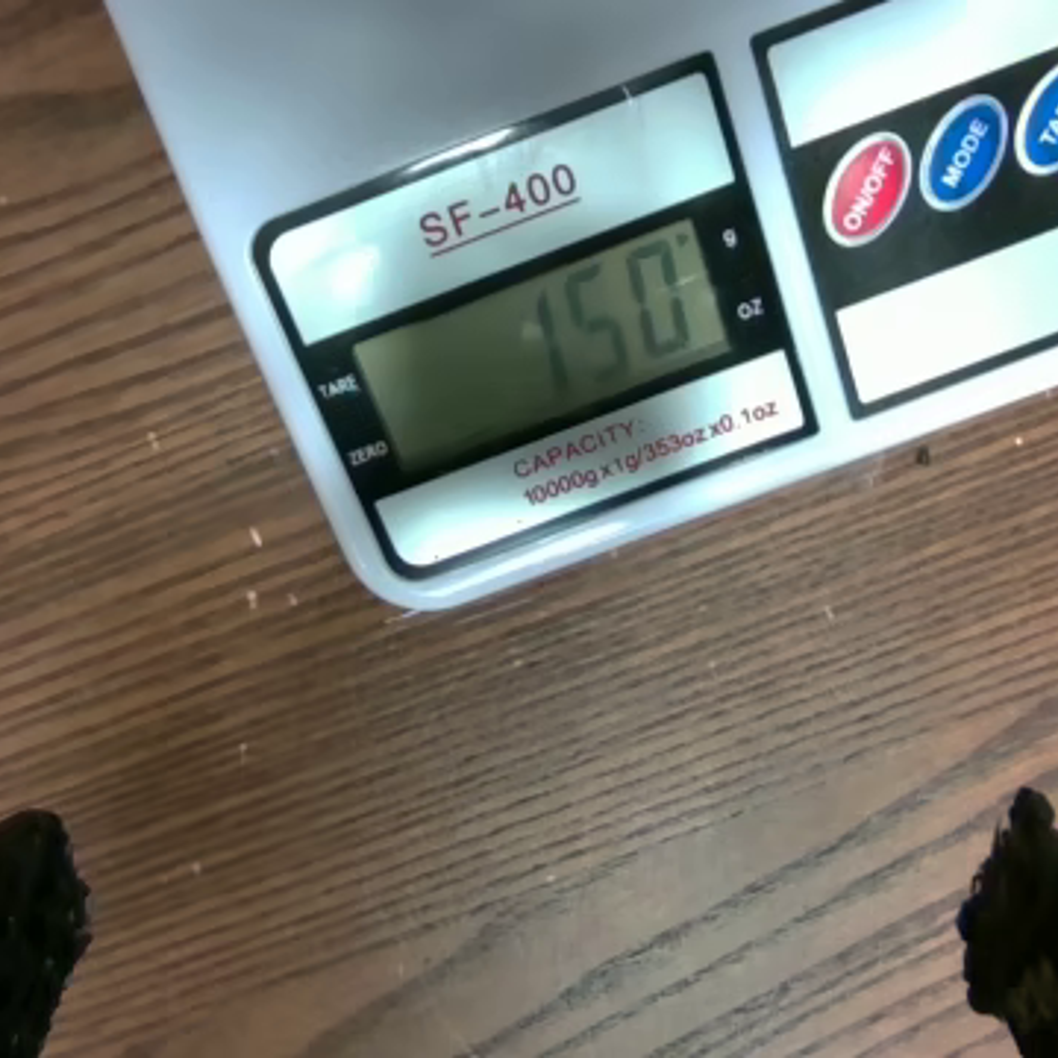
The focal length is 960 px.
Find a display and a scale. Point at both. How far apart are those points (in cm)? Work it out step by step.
Display: pixel (501, 365), depth ~ 13.9 cm
Scale: pixel (650, 248), depth ~ 13.5 cm
Gap across the image ~ 2.7 cm
Depth gap = 13.9 - 13.5 = 0.4 cm
Distance = sqrt(gap across the image**2 + depth gap**2) = sqrt(2.7**2 + 0.4**2) = 2.7 cm
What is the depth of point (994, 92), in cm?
13.2
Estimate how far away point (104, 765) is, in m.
0.167
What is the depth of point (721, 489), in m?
0.146
